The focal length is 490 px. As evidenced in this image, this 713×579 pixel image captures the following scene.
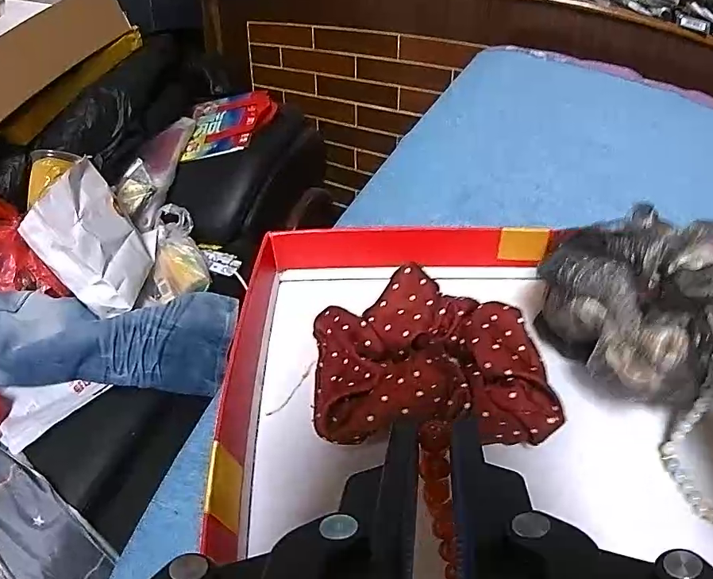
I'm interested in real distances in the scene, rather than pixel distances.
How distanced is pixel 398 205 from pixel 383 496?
24.2cm

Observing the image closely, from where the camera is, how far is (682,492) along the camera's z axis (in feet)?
0.485

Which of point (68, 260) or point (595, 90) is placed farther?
point (68, 260)

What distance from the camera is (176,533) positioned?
0.160 metres

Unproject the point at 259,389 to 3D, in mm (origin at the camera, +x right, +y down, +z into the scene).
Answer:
(-40, 39, 191)

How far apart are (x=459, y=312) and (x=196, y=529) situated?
131 millimetres

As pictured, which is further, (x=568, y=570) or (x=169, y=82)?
(x=169, y=82)

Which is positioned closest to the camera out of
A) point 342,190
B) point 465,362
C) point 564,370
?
point 465,362

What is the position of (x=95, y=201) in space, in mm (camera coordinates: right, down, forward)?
(-396, -132, 653)

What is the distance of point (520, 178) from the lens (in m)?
0.337

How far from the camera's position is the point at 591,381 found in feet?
0.620

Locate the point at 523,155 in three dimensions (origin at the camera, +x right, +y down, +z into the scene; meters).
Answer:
(0.132, -0.110, 0.366)

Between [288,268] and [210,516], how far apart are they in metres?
0.132

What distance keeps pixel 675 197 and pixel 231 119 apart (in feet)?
2.714

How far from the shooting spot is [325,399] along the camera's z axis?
0.162m

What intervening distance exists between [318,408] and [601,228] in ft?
0.486

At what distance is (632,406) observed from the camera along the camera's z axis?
0.587 feet

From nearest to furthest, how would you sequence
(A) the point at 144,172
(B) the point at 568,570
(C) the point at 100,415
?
(B) the point at 568,570, (C) the point at 100,415, (A) the point at 144,172

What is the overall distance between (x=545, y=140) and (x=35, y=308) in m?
0.686

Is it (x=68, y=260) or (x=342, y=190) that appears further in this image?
(x=342, y=190)

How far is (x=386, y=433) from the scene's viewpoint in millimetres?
173

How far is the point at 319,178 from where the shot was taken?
3.494 ft

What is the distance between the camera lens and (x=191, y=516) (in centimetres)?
16.5
